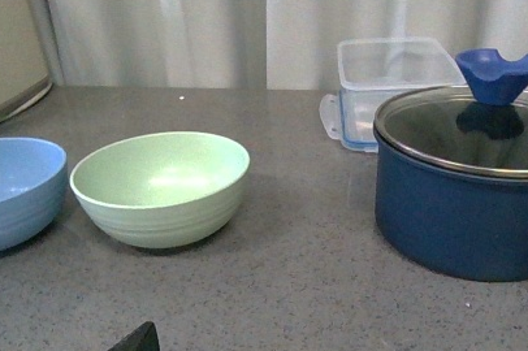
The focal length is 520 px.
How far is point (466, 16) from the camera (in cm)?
70.6
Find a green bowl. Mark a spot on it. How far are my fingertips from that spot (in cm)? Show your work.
Where the fingertips would meet: pixel (359, 337), depth ≈ 10.0 cm
Green bowl: pixel (158, 191), depth ≈ 45.2 cm
Forward = object depth - fingertip depth = 45.2 - 10.0 = 35.2 cm
Right of the fingertips ≈ -14.8 cm
Down from the fingertips ≈ -4.8 cm
Straight-line distance = √(forward² + right² + down²) = √(35.2² + (-14.8)² + (-4.8)²) = 38.5 cm
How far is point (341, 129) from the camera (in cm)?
59.9
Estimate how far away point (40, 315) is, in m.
0.34
